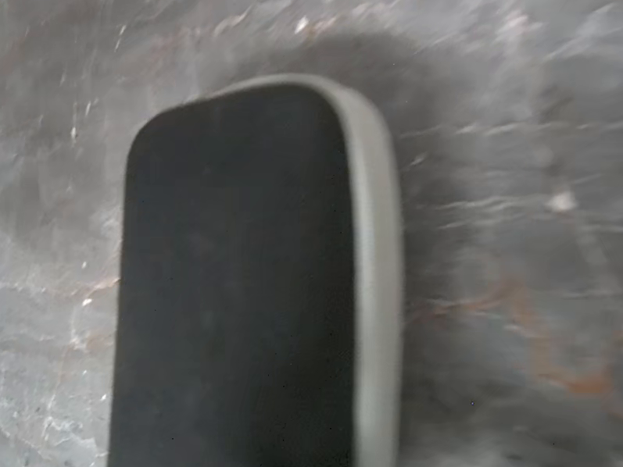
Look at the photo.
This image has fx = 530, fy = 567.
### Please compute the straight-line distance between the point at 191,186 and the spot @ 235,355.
4.5 cm

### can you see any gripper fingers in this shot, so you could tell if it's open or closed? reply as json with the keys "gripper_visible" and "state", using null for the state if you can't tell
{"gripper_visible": false, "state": null}

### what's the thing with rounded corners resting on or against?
it's against a marbled surface with pale veins.

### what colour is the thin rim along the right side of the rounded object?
light grey

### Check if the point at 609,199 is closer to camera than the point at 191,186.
yes

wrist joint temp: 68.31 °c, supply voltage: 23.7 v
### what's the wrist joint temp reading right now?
the wrist joint temp is 68.31 °c.

